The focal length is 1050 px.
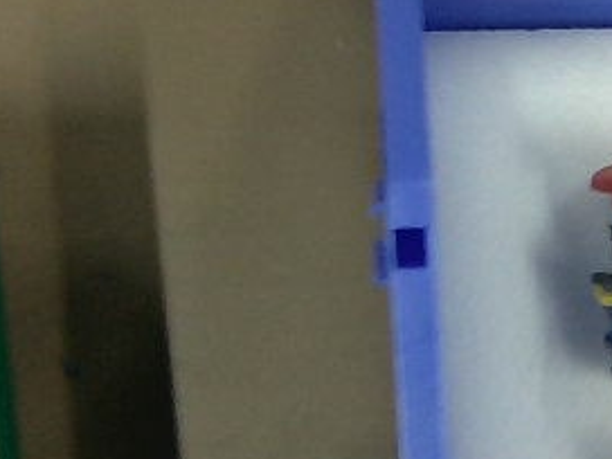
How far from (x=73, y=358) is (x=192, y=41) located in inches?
4.91

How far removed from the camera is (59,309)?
40.3cm

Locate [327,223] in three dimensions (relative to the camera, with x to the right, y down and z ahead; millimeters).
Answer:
(8, -2, 393)

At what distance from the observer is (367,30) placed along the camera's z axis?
0.381m

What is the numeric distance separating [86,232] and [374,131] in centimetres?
11.1

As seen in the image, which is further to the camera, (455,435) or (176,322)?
(176,322)

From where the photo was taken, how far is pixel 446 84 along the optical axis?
0.350 meters

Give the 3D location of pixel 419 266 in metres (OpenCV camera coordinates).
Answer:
(0.027, 0.009, 0.251)

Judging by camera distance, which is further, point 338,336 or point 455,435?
point 338,336

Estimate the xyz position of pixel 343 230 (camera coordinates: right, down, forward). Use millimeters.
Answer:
(14, 0, 392)

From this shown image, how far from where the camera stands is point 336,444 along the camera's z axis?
1.327 ft

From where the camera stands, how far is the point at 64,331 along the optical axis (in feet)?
1.327

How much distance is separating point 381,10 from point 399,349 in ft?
0.318

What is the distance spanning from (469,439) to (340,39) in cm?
15.1

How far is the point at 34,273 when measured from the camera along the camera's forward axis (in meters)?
0.402

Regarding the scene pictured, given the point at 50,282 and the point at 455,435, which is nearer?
the point at 455,435

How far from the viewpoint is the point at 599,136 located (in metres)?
0.348

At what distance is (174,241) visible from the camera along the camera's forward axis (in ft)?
1.303

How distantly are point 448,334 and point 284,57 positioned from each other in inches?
4.60

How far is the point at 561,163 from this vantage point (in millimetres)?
350

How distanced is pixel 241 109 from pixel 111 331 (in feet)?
0.313
